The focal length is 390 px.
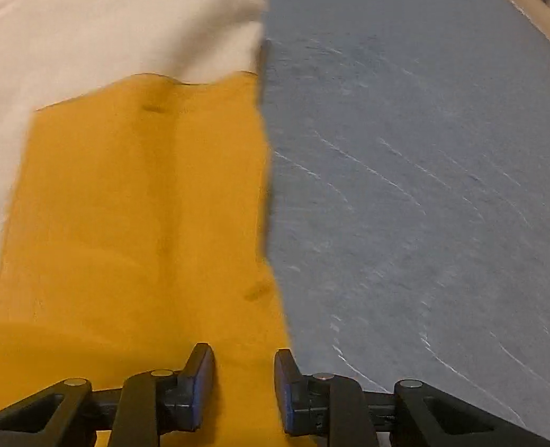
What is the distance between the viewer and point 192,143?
17.1cm

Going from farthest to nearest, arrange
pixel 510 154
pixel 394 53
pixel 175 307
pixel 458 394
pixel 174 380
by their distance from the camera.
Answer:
pixel 394 53
pixel 510 154
pixel 458 394
pixel 175 307
pixel 174 380

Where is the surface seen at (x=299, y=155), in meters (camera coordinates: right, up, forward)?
(0.015, 0.041, 0.239)

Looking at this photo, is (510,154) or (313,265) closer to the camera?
(313,265)

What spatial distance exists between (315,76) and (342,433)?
0.898ft

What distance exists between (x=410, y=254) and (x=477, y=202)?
82mm

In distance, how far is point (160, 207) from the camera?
15.7 centimetres

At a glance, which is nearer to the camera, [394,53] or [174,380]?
[174,380]

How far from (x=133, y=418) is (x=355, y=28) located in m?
0.391

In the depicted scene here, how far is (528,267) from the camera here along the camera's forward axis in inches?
9.05

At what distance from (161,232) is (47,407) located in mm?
89

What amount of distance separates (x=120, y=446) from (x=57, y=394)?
0.028 meters

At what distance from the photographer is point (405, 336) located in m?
0.185

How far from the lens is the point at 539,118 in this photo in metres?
0.357

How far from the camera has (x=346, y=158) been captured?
24.6cm

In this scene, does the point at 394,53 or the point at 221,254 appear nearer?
the point at 221,254

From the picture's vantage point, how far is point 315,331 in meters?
0.178

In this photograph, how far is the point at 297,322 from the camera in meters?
0.178

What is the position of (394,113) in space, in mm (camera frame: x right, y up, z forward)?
(91, 85, 286)

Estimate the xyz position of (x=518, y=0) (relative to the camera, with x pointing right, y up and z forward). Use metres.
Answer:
(0.538, 0.504, 0.647)

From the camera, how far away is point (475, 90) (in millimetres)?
346

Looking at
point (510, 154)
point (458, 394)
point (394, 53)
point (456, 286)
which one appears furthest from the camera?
point (394, 53)

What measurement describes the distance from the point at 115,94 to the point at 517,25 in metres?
0.715
